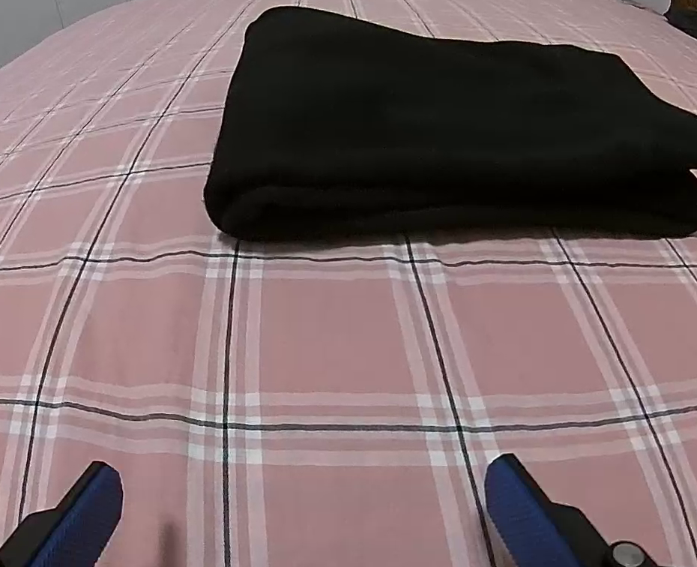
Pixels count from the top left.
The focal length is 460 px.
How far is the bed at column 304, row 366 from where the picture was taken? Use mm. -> 162 millimetres
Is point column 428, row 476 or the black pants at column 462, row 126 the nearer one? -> point column 428, row 476
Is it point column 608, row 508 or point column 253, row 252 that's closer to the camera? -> point column 608, row 508
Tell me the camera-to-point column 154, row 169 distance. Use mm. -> 266 millimetres
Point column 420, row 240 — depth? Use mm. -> 210 millimetres
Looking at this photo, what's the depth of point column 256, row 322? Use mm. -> 177 millimetres
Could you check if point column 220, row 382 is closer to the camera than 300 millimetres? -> yes
